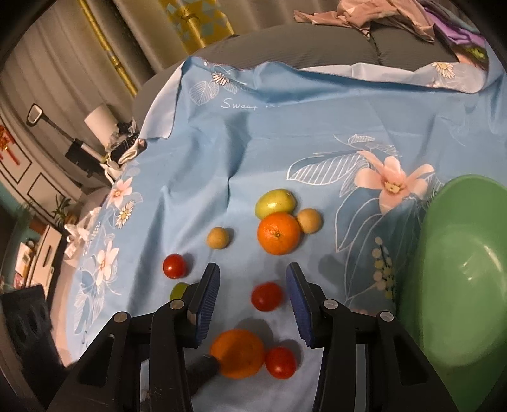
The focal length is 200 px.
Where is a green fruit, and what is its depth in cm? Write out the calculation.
Position in the image: (275, 202)
Opposite edges: (255, 207), (296, 199)
Size in pixels = √((296 − 255)² + (207 − 199)²) = 42 px
Actual size ≈ 4.6 cm
Depth = focal length × actual size ÷ size in pixels = 200 × 4.6 ÷ 42 = 21.9 cm
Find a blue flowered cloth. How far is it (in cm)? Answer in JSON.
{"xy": [253, 142], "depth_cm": 32.1}
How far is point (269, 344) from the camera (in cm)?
15.0
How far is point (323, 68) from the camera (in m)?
0.32
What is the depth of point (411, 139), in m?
0.21
